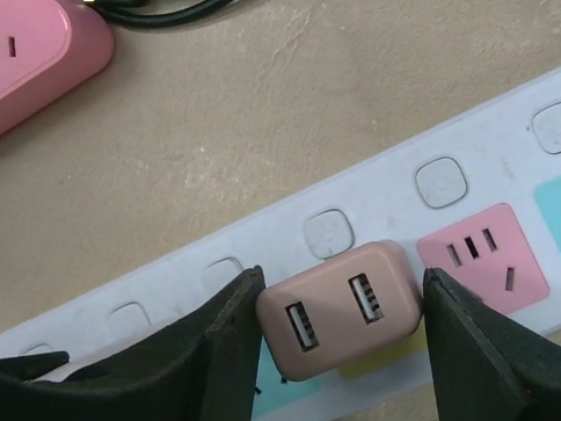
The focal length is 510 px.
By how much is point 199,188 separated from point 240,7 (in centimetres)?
7.8

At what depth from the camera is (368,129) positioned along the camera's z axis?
0.198 metres

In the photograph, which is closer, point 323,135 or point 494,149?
point 494,149

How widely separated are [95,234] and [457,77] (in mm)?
168

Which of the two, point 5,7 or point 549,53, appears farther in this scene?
point 5,7

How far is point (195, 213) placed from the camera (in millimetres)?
219

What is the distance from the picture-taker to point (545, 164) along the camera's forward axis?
15.0 centimetres

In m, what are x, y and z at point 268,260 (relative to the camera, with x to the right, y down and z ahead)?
(-0.004, 0.017, 0.180)

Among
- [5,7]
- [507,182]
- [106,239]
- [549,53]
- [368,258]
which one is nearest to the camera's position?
[368,258]

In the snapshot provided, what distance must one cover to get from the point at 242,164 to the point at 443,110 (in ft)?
0.276

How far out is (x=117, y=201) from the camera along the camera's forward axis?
0.757 feet

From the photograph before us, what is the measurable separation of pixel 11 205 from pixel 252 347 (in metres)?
0.193

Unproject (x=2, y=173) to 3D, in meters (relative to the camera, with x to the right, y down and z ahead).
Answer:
(-0.126, -0.017, 0.248)

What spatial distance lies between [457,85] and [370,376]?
11.3cm

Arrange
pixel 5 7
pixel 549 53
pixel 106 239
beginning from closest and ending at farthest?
1. pixel 549 53
2. pixel 5 7
3. pixel 106 239

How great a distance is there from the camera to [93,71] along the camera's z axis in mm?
228

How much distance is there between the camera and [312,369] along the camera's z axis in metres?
0.132

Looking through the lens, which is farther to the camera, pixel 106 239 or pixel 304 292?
pixel 106 239

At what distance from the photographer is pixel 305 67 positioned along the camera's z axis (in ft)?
0.674

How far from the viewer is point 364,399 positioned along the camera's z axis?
0.552ft

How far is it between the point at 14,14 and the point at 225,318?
6.39 inches

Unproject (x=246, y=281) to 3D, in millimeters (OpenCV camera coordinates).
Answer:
(-9, 19, 137)

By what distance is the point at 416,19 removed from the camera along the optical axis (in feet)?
0.630
